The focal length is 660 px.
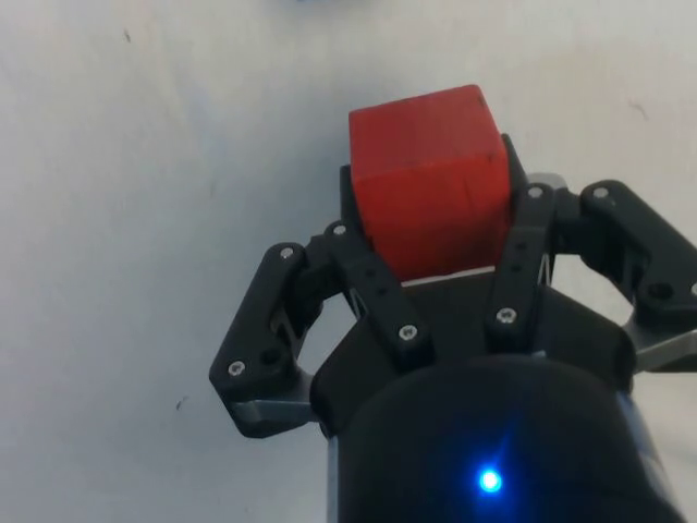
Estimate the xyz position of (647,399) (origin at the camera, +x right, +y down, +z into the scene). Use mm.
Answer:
(209, 89, 472)

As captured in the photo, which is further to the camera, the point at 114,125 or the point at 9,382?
the point at 9,382

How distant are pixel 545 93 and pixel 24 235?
11.67 inches

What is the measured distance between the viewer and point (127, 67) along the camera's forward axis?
1.070ft

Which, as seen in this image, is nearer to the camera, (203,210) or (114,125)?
(114,125)

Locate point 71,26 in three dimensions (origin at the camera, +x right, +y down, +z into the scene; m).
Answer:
(-0.132, -0.116, 0.315)

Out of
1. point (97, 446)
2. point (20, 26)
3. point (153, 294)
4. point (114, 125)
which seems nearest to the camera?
point (20, 26)

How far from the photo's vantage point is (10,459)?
0.489 meters

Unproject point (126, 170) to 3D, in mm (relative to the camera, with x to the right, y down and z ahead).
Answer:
(-120, -55, 358)

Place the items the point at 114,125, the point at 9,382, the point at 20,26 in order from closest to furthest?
the point at 20,26
the point at 114,125
the point at 9,382

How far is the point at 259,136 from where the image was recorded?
349mm

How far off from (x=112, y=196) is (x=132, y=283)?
6.0 centimetres

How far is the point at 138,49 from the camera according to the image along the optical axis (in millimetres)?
322

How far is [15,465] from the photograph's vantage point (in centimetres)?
49.4

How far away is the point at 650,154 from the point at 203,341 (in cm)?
28.9

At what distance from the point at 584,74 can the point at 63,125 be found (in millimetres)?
266

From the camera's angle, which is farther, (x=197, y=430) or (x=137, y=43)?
(x=197, y=430)

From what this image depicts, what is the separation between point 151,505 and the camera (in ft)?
1.723

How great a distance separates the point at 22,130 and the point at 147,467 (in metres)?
0.270

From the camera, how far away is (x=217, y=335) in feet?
1.401

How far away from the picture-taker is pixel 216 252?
391 mm

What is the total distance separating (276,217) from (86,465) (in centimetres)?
26.1

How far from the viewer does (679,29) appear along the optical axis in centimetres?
32.5
